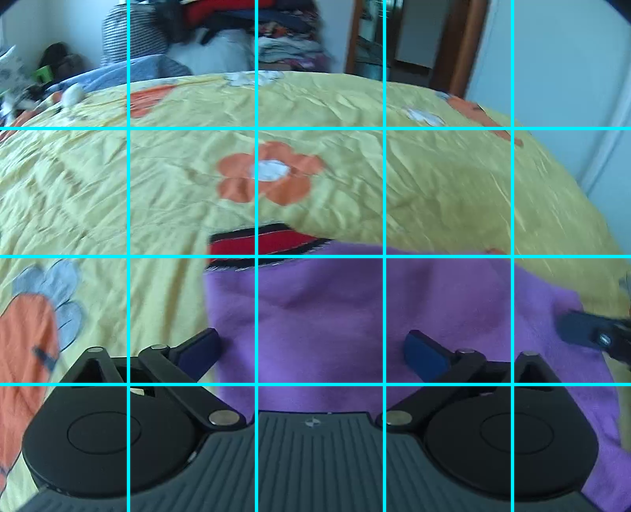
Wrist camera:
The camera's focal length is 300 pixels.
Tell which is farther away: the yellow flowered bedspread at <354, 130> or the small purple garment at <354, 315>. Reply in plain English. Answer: The yellow flowered bedspread is further.
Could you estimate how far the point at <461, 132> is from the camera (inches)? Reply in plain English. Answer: Roughly 13.5 in.
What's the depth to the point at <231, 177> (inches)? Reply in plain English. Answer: It's roughly 9.4 in from the lens.
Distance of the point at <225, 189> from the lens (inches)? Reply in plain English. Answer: It's roughly 9.0 in from the lens.
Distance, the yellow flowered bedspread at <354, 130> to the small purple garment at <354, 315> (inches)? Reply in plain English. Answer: It comes to 9.6 in.
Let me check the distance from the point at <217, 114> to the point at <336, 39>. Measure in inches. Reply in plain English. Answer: Around 78.8 in, point to point.
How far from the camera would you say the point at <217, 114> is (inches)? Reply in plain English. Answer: Approximately 12.6 in.
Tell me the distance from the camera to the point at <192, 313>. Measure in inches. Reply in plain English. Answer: It's about 6.3 in away.
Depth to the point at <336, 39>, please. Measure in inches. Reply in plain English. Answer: About 65.8 in from the camera.
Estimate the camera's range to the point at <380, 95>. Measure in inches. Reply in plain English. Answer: Close to 15.4 in.
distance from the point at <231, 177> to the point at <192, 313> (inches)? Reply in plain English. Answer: I get 5.2 in.
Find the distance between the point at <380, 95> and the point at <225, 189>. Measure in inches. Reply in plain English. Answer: My estimate is 12.2 in.
